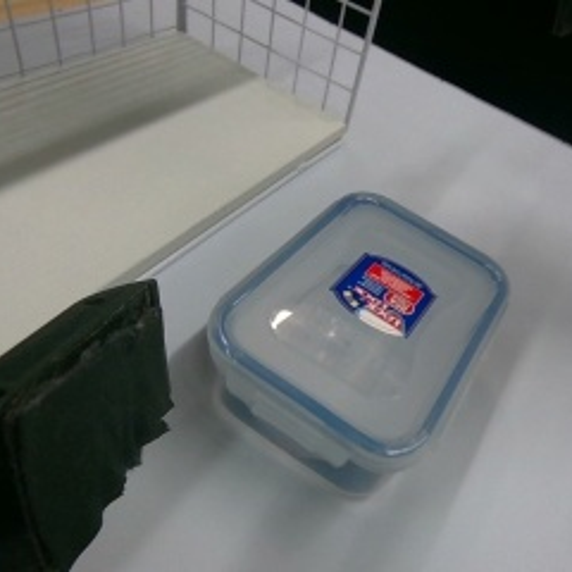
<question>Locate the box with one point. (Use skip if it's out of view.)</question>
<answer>[361, 327]</answer>
